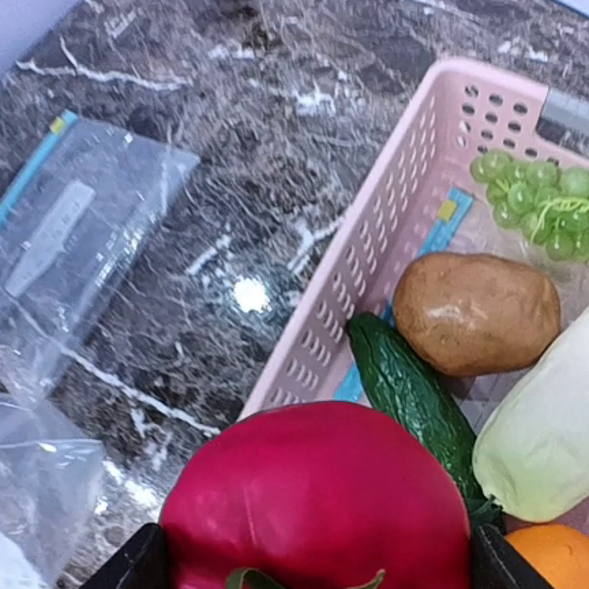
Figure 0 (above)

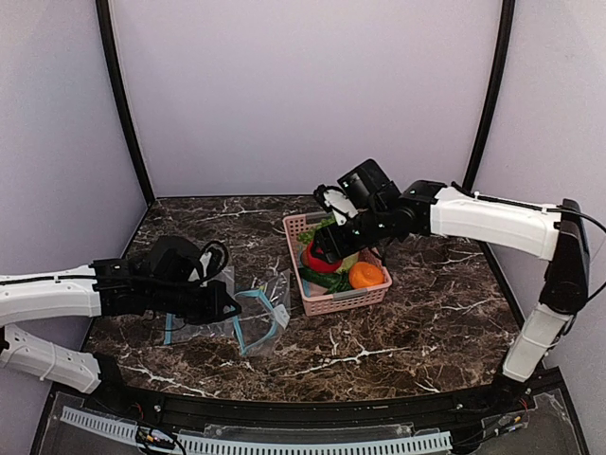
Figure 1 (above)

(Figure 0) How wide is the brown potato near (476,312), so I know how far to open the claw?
0.06 metres.
